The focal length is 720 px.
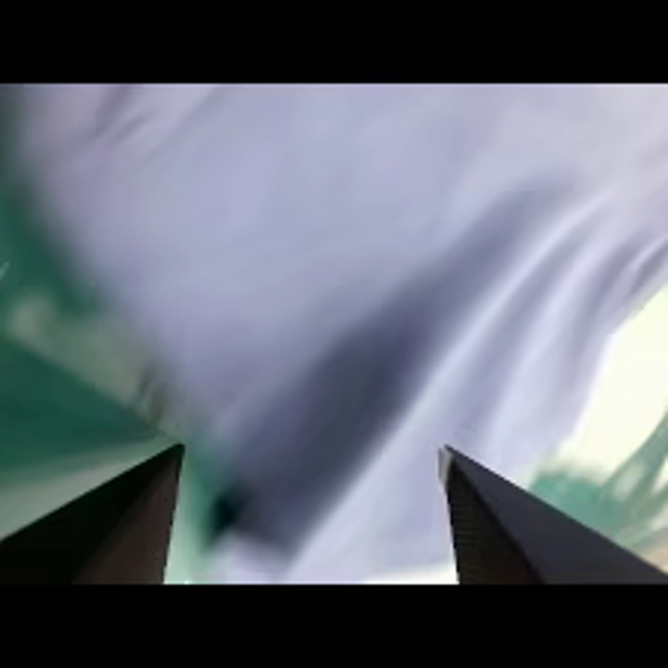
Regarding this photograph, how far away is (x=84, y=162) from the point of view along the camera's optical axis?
124 mm

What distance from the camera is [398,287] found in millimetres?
189

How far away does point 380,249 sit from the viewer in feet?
0.58

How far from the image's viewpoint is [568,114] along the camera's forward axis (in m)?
0.19

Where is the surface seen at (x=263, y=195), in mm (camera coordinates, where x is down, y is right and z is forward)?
(-31, -10, 149)

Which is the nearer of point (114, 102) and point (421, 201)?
point (114, 102)

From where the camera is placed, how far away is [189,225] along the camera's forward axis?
143 mm

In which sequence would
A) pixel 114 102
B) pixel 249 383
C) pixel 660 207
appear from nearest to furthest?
pixel 114 102 → pixel 249 383 → pixel 660 207

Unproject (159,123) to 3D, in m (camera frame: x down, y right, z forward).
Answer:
(-0.040, -0.027, 0.128)

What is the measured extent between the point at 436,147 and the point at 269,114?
4.9 cm

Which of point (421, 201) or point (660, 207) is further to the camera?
point (660, 207)

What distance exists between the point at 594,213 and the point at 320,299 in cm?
10.4

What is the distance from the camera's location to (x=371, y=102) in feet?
0.50

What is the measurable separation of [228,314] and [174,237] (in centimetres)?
2.5

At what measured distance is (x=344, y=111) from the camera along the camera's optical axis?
150mm

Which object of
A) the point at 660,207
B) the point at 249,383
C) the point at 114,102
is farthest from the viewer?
the point at 660,207

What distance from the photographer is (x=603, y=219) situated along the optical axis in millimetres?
229

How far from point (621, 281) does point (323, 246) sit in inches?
5.57

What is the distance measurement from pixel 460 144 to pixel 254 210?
5.8 centimetres

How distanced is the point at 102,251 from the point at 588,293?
17.6cm

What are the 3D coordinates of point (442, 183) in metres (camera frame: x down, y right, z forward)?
(-0.040, 0.033, 0.178)

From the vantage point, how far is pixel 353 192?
16.3cm
